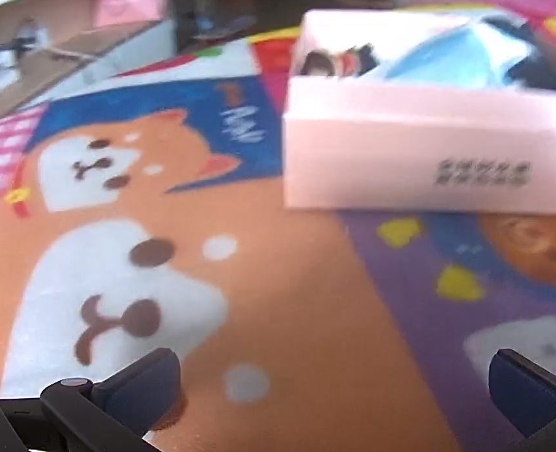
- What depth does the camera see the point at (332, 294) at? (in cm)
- Around 19.2 centimetres.
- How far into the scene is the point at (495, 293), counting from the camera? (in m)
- That's 0.186 metres.
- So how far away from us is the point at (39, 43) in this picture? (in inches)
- The point at (39, 43) sits about 64.4 inches away.
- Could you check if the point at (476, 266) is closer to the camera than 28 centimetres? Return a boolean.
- True
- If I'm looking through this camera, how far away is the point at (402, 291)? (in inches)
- Depth: 7.5 inches.
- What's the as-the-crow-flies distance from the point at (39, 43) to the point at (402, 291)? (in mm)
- Roughly 1894 millimetres.
